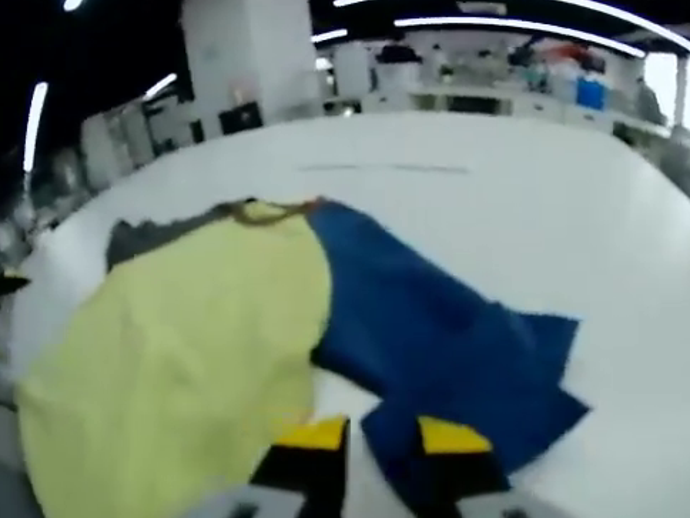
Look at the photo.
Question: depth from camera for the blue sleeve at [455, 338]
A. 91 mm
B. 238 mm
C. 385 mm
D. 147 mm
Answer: D

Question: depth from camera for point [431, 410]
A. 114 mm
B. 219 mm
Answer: A

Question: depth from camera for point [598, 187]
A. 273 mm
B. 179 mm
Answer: A

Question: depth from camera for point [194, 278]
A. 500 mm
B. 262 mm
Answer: B

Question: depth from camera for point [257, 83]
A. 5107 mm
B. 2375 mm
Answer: B

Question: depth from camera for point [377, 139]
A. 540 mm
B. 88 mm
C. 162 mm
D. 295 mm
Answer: A

